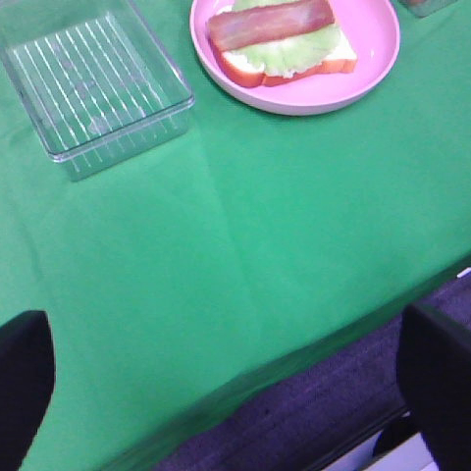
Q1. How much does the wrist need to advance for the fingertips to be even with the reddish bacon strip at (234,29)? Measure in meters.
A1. 0.414 meters

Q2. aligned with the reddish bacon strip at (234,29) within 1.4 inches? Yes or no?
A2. no

